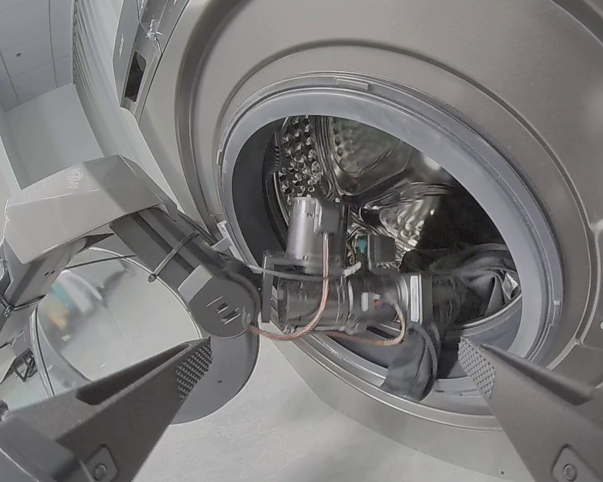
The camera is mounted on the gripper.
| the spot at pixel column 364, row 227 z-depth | 59.8 cm |
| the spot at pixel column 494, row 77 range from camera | 7.6 cm |
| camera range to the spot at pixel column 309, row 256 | 23.1 cm |
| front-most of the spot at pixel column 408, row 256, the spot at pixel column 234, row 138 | The spot at pixel column 234, row 138 |
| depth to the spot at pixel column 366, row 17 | 9.3 cm |
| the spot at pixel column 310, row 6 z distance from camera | 10.4 cm |
